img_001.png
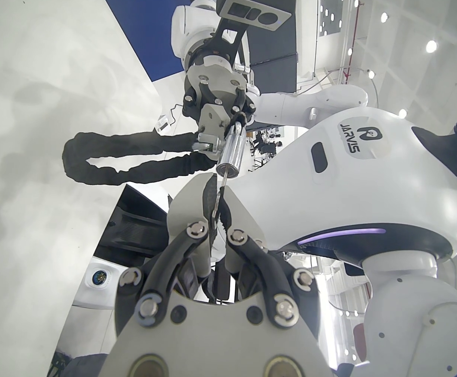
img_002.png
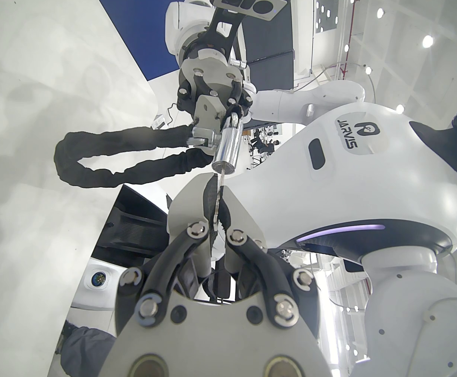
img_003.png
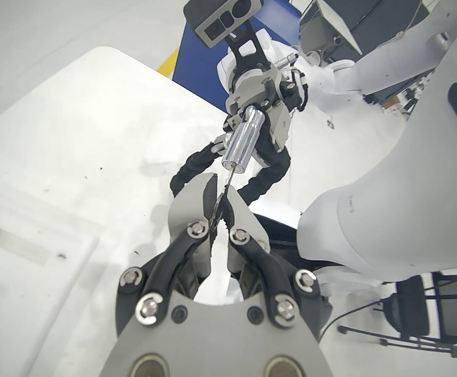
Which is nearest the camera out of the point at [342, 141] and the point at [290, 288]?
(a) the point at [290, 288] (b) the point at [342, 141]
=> a
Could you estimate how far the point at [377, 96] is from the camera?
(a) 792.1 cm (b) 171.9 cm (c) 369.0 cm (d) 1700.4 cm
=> c
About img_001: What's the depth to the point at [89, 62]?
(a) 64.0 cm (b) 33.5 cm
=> b
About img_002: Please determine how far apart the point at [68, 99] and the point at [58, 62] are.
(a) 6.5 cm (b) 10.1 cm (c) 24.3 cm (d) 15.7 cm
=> a
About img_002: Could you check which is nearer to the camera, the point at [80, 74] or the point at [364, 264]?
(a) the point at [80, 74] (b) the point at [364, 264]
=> b
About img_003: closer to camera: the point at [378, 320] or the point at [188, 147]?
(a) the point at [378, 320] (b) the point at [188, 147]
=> b
